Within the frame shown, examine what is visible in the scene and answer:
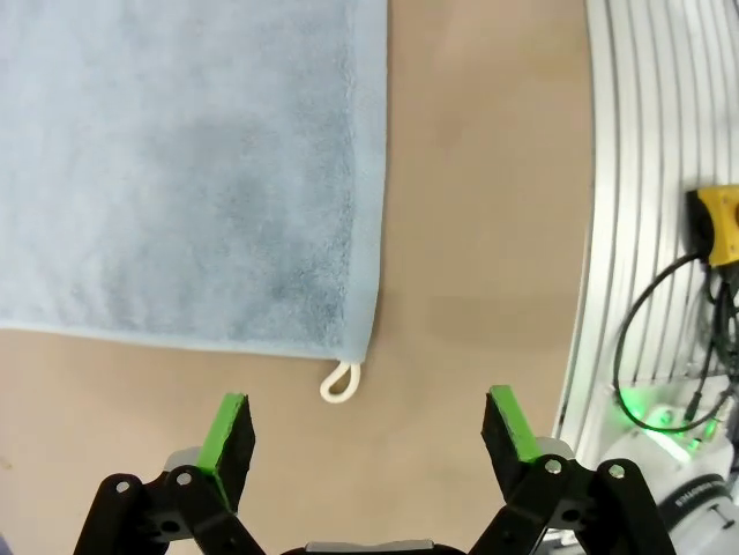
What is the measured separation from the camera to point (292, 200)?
0.750 ft

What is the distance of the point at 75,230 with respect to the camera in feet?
0.76

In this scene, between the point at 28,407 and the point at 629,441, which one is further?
the point at 629,441

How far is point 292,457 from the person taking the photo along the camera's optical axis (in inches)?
10.42

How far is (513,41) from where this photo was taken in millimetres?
205

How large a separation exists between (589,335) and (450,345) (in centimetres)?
23.4

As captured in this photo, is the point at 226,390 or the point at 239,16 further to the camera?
the point at 226,390

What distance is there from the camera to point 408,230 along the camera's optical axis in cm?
23.1

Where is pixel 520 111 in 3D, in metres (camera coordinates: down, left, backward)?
(-0.100, -0.087, -0.215)

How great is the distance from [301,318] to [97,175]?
0.537 ft

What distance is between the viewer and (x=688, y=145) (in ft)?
1.13

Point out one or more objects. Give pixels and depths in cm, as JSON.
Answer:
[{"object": "towel", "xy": [198, 162], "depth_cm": 22.4}]

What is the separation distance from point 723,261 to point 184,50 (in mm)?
499

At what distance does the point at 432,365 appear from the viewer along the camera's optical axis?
24.8 cm

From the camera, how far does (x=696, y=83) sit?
32.8cm

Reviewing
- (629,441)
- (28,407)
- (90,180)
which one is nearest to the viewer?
(90,180)

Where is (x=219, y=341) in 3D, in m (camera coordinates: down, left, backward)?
(0.034, 0.091, -0.247)

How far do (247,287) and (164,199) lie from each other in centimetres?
7.5
